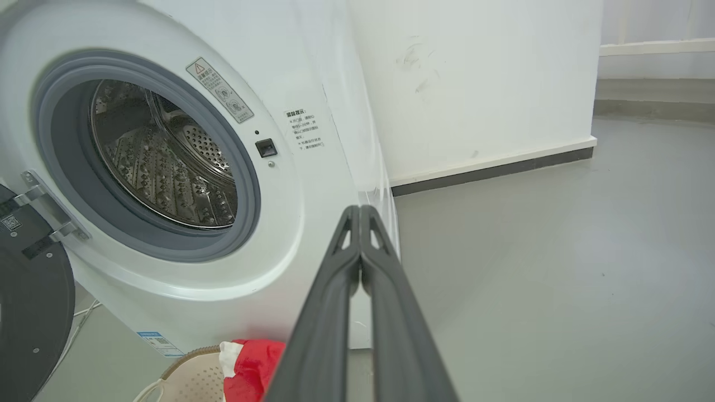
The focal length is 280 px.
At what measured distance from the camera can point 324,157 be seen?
33.9cm

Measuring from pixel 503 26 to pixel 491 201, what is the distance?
0.509 m

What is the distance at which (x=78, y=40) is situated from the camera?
0.988 ft

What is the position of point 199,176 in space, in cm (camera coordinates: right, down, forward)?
(-43.3, -6.0, 76.1)

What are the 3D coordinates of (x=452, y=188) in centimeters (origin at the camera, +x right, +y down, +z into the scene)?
(35.5, -3.6, 101.2)

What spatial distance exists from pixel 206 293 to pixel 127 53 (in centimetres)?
41.8

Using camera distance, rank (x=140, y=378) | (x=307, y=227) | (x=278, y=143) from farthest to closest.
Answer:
(x=140, y=378)
(x=307, y=227)
(x=278, y=143)

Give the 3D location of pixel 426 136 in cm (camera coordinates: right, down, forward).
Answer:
(24.0, -21.1, 94.0)

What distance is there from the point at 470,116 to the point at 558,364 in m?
0.697

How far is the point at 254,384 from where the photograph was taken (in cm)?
46.7

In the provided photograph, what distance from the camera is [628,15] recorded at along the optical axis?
3.537 ft

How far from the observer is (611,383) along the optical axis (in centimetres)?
41.6

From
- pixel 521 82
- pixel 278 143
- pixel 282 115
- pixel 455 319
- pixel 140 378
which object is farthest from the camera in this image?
pixel 521 82

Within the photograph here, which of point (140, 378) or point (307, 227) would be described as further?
point (140, 378)

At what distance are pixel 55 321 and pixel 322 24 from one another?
63.8 cm

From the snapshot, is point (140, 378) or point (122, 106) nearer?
point (122, 106)

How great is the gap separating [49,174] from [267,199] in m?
0.358

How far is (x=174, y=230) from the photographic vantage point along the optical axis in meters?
0.544

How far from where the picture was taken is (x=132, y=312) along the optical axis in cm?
57.2

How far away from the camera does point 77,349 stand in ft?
2.814

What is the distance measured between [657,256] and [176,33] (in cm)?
95.2

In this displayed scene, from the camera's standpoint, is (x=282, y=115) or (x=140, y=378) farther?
(x=140, y=378)

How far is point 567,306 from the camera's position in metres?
0.547
